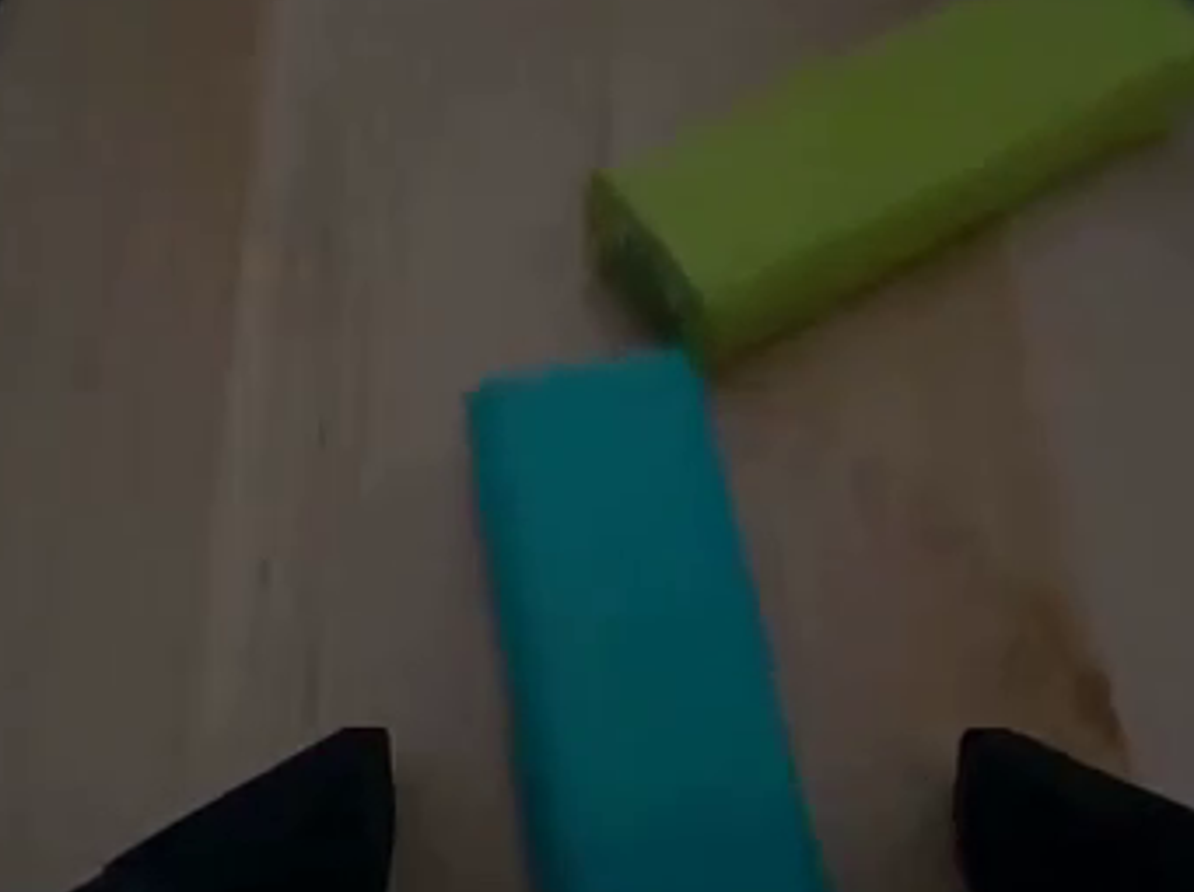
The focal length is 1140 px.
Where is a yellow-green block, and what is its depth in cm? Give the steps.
Pixel: (912, 141)
Endpoints: (855, 46), (957, 242)
Size in the image = √((957 − 855)² + (242 − 46)²) = 221 px
True size ≈ 2.6 cm
Distance from the camera = focal length × true size ÷ size in the image = 1140 × 2.6 ÷ 221 = 13.4 cm
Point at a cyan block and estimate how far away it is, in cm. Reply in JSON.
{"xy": [667, 767], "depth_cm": 9.7}
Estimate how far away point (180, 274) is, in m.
0.14
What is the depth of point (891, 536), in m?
0.12
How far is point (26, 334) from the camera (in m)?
0.13
